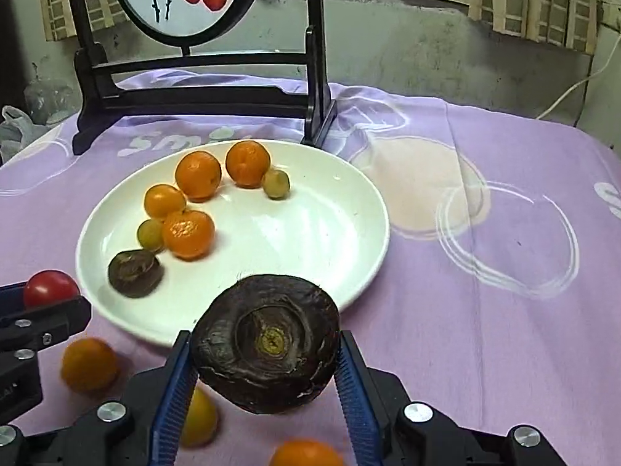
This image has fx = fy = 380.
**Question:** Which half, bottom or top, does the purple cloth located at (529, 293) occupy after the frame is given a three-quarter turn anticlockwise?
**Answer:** bottom

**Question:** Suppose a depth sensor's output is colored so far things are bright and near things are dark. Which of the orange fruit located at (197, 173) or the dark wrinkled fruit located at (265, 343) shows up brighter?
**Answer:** the orange fruit

